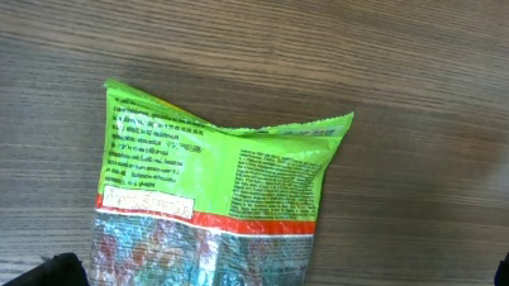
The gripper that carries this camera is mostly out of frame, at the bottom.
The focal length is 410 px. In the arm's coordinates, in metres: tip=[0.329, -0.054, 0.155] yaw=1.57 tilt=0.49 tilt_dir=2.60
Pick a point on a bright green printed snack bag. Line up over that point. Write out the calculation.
Bright green printed snack bag: at (209, 187)
Going straight down, the gripper lands at: (224, 181)
Offset right in the picture ≈ -0.008 m
Offset up in the picture ≈ -0.004 m
Picture right, in the arm's axes = (cos(yaw), sin(yaw)) = (cos(1.57), sin(1.57)) = (0.001, 1.000)
Picture up, in the arm's axes = (-sin(yaw), cos(yaw)) = (-1.000, 0.001)
Move = offset right * picture right + offset up * picture up = -0.008 * (0.001, 1.000) + (-0.004) * (-1.000, 0.001) = (0.004, -0.008) m
Goal = tip + move = (0.329, -0.054) + (0.004, -0.008) = (0.333, -0.062) m
Length of the move = sqrt(0.004^2 + (-0.008)^2) = 0.009 m
Lined up before the move (within 0.02 m)? 0.009 < 0.02, so yes
